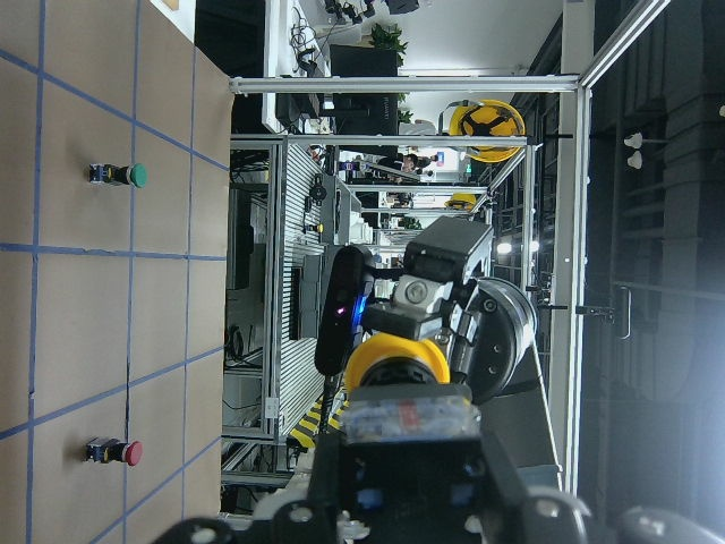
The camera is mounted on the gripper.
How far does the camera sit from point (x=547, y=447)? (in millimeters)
around 396 mm
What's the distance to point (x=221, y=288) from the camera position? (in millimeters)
around 1378 mm
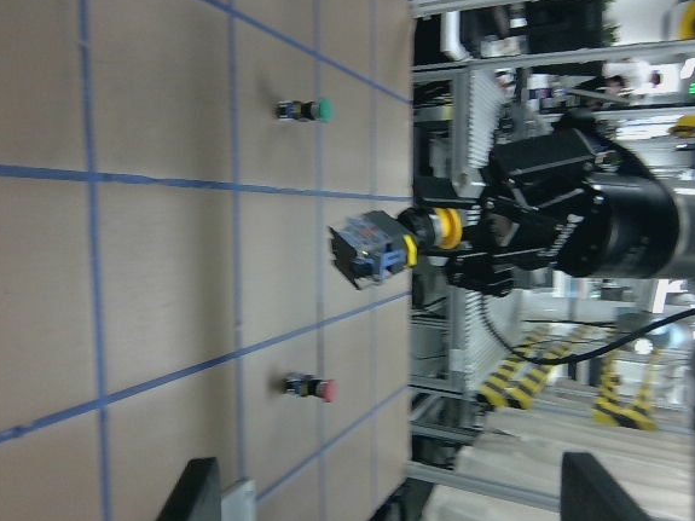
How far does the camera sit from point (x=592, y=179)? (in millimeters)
around 392 mm
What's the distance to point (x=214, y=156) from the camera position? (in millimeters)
around 670 mm
